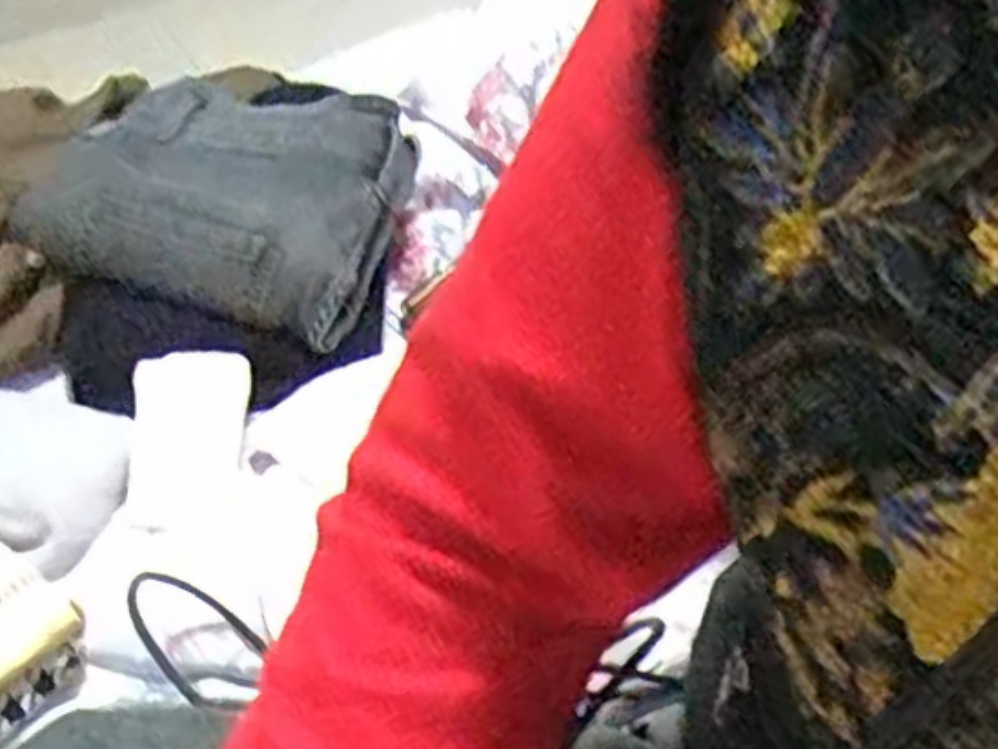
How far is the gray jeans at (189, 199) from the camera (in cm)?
76.5
